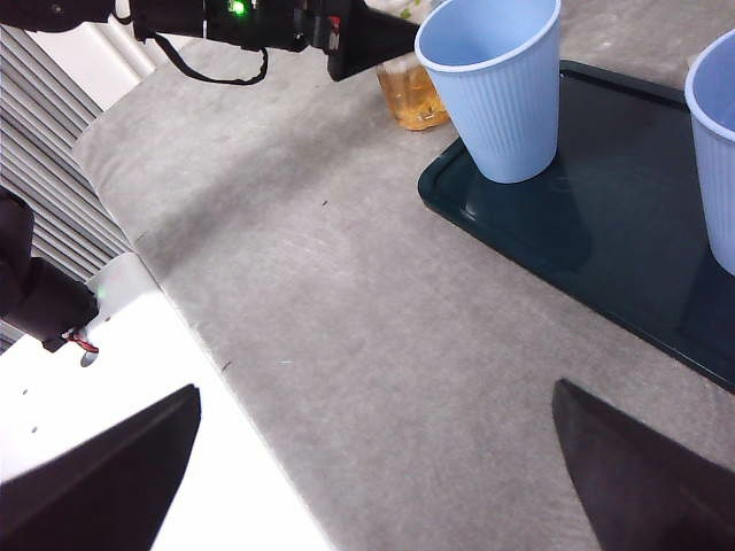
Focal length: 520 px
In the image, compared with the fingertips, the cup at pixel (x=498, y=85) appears higher.
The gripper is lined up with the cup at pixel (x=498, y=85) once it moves 6.8 centimeters right and 6.5 centimeters up.
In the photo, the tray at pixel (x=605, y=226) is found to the right of the gripper.
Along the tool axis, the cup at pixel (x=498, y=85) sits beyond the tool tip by 20.5 centimeters.
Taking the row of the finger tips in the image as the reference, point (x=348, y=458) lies below it.
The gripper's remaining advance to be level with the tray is 20.4 centimeters.
